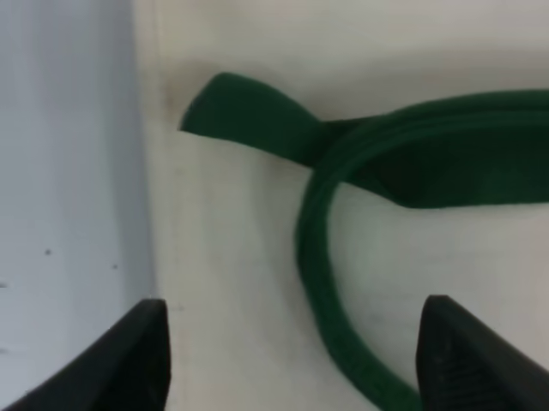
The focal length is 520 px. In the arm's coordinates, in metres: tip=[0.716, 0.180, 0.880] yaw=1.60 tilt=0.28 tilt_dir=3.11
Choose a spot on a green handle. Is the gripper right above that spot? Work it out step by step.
Green handle: at (314, 237)
Going straight down, the gripper lands at: (280, 238)
Gap right in the picture: about 0.016 m
Gap up in the picture: about 0.001 m
Picture right, in the arm's axes = (cos(yaw), sin(yaw)) = (cos(1.60), sin(1.60)) = (-0.029, 1.000)
Picture up, in the arm's axes = (-sin(yaw), cos(yaw)) = (-1.000, -0.029)
Move = gap right * picture right + gap up * picture up = 0.016 * (-0.029, 1.000) + 0.001 * (-1.000, -0.029) = (-0.001, 0.016) m
New position = tip + move = (0.716, 0.180) + (-0.001, 0.016) = (0.715, 0.196) m
Distance to move = sqrt((-0.001)^2 + 0.016^2) = 0.016 m
Lined up (within 0.02 m)? 0.016 < 0.02, so yes
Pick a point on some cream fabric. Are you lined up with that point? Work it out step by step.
Cream fabric: at (232, 258)
Going straight down, the gripper lands at: (280, 238)
Gap right in the picture: about -0.023 m
Gap up in the picture: about -0.010 m
Picture right, in the arm's axes = (cos(yaw), sin(yaw)) = (cos(1.60), sin(1.60)) = (-0.029, 1.000)
Picture up, in the arm's axes = (-sin(yaw), cos(yaw)) = (-1.000, -0.029)
Move = gap right * picture right + gap up * picture up = -0.023 * (-0.029, 1.000) + (-0.010) * (-1.000, -0.029) = (0.011, -0.023) m
New position = tip + move = (0.716, 0.180) + (0.011, -0.023) = (0.727, 0.157) m
Distance to move = sqrt(0.011^2 + (-0.023)^2) = 0.025 m
Lined up (within 0.02 m)? 0.025 >= 0.02, so no
